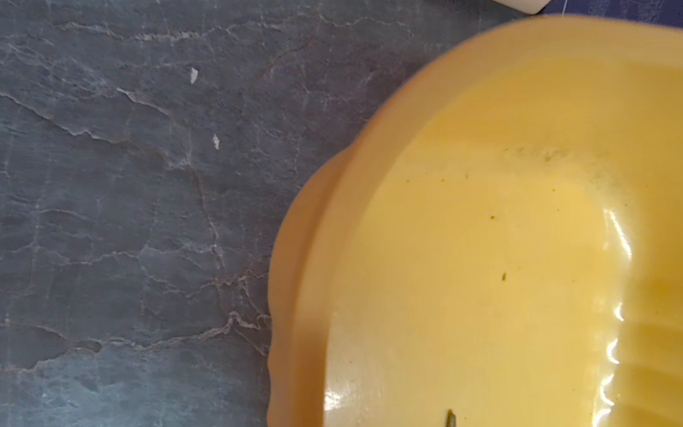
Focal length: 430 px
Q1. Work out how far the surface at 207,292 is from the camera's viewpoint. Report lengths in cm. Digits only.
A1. 17.8

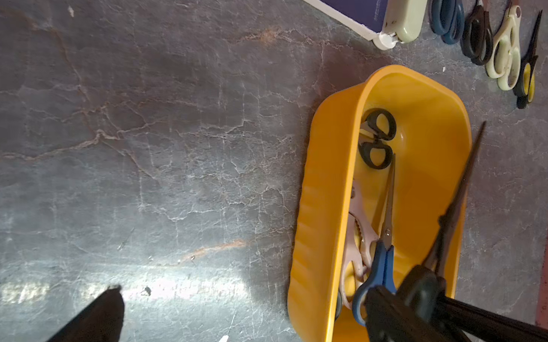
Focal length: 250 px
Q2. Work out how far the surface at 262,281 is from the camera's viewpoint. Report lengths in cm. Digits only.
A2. 23.4

